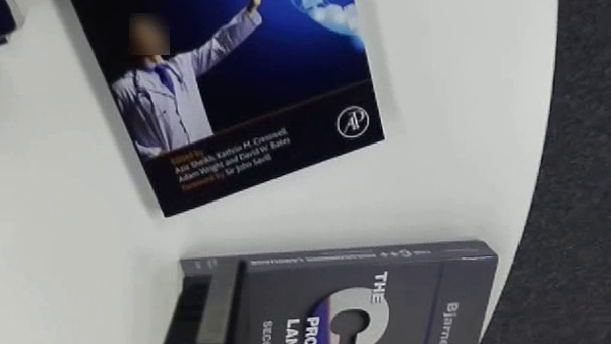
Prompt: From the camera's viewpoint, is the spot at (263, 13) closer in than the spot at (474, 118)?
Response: Yes.

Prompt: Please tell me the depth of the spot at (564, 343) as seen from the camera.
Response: 167.4 centimetres or so.

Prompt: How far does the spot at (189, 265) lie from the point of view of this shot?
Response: 46.7 centimetres or so.

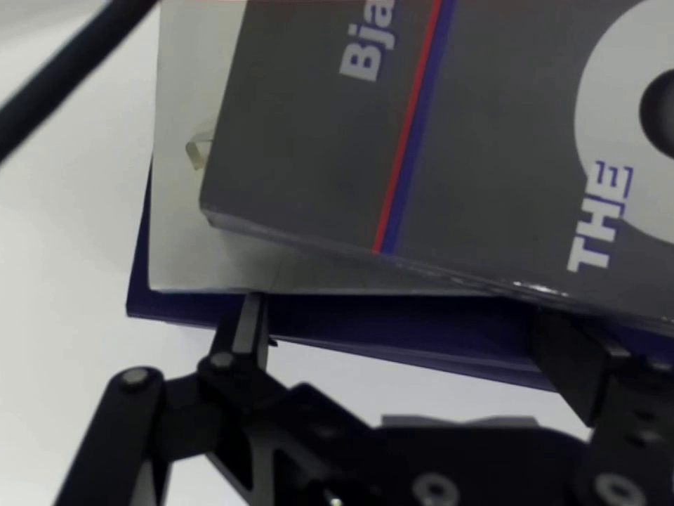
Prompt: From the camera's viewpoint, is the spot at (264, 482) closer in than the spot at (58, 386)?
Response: Yes.

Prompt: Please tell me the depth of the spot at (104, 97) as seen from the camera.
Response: 21.5 centimetres or so.

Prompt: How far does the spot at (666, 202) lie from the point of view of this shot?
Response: 11.6 centimetres or so.

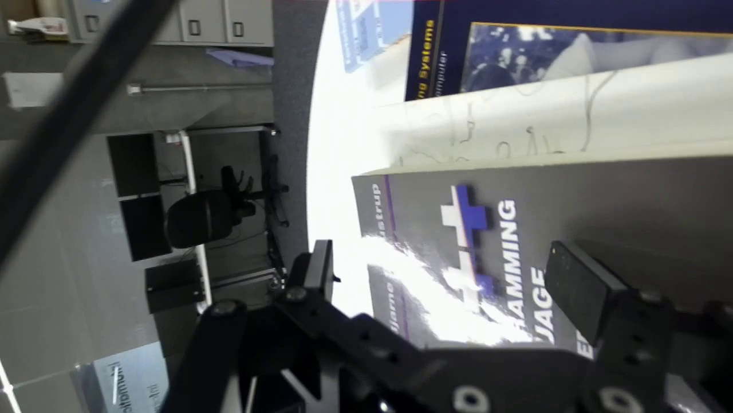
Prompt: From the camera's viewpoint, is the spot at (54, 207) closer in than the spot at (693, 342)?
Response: No.

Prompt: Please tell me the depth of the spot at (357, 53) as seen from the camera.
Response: 44.1 centimetres or so.

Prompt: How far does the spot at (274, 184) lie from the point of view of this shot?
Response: 361.8 centimetres or so.

